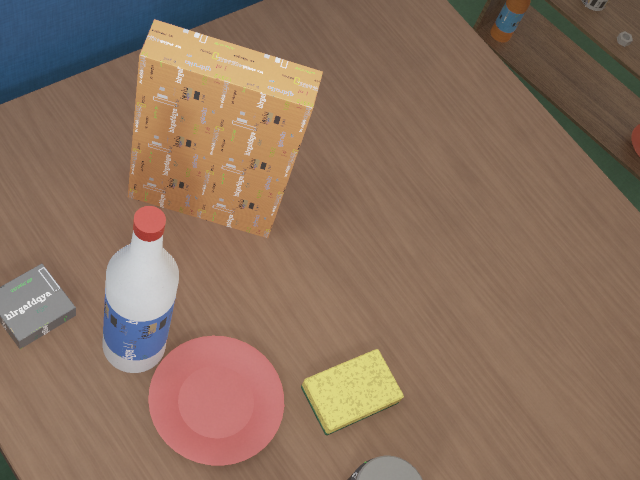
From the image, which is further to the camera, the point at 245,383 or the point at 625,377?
the point at 625,377

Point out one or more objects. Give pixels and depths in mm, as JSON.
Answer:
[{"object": "bottle", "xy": [139, 296], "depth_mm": 969}, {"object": "box", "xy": [33, 306], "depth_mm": 1122}]

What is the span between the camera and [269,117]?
1.05 metres

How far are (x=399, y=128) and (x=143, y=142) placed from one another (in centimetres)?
43.1

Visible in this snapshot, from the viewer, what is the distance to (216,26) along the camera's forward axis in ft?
4.69

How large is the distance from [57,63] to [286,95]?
1.573ft

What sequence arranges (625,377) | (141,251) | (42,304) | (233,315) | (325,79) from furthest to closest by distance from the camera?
(325,79), (625,377), (233,315), (42,304), (141,251)

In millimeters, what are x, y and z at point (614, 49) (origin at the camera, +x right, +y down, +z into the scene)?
(736, -476, 2359)

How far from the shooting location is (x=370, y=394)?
45.75 inches

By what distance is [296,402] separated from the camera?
1162mm

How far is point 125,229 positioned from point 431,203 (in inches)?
17.07

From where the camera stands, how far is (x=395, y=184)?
1.36 meters

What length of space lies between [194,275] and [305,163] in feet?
0.80

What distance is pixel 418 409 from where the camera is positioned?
3.913 ft

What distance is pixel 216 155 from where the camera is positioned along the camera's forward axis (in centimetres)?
113.1

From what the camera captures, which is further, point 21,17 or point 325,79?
point 325,79

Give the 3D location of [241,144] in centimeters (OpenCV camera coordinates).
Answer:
(-9.2, -11.1, 110.3)

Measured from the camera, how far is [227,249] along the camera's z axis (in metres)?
1.25
